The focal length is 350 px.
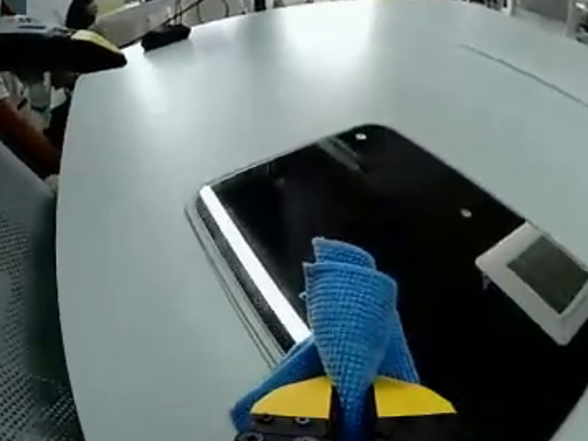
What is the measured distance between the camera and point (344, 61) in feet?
1.300

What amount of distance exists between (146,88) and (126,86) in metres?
0.052

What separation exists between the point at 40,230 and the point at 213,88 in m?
0.237

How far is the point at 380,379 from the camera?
9.6 centimetres

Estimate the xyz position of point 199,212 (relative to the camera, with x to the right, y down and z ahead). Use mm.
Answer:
(-59, -5, 209)

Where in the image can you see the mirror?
(430, 255)

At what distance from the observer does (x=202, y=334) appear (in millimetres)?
154

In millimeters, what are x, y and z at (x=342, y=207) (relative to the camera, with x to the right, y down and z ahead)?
(28, -8, 200)

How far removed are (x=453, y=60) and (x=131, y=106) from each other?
0.420 meters

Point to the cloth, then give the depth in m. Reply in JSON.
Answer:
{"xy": [352, 314], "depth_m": 0.102}

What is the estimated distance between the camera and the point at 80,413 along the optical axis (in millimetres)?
125

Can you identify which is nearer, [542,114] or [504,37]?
[542,114]

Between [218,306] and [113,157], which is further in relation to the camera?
[113,157]

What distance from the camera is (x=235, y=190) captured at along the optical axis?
220 millimetres

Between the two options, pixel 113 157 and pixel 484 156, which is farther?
pixel 113 157

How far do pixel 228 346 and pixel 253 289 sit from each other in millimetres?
30

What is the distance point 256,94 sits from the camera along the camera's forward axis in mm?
336

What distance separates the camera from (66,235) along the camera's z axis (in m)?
0.216

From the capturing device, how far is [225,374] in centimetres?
13.9
